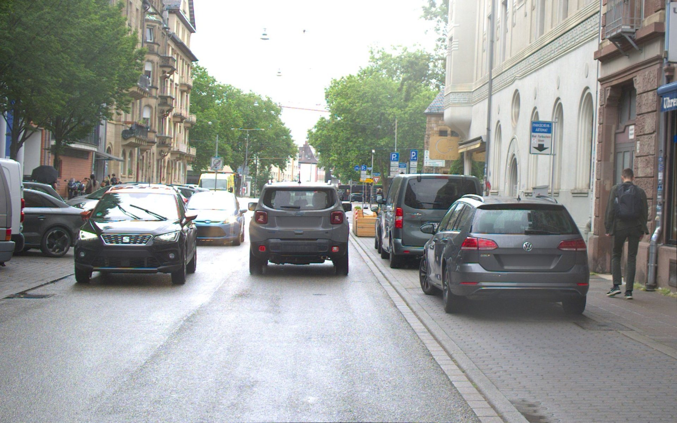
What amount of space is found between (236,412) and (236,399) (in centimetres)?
42

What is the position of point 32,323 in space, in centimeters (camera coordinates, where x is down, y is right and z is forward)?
(128, -335, 1334)

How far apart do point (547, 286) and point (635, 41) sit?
8.29 m

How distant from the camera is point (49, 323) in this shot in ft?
44.0

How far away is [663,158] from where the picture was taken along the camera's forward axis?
1921 cm

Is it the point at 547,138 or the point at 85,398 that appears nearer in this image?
the point at 85,398

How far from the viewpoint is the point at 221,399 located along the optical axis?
896 cm

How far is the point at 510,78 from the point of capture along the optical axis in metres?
37.2

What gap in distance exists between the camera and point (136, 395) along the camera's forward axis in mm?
8925

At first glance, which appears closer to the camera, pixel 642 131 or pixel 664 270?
pixel 664 270

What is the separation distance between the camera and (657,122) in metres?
19.7

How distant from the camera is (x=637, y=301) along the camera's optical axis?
17.3 m

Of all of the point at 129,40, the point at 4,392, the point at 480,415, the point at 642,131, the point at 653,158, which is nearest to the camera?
the point at 480,415

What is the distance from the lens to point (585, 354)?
11514mm

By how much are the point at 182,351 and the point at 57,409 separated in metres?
3.21

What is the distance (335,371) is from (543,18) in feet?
76.3

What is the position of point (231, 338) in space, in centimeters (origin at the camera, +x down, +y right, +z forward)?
(134, -107, 1242)

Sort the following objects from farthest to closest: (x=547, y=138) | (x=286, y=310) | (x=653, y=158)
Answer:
1. (x=547, y=138)
2. (x=653, y=158)
3. (x=286, y=310)

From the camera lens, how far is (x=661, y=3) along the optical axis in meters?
19.9

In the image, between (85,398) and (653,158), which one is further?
(653,158)

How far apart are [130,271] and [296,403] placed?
10487 mm

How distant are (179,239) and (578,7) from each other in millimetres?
13572

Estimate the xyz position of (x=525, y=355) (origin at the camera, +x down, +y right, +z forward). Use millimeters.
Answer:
(1394, 1786, 11412)
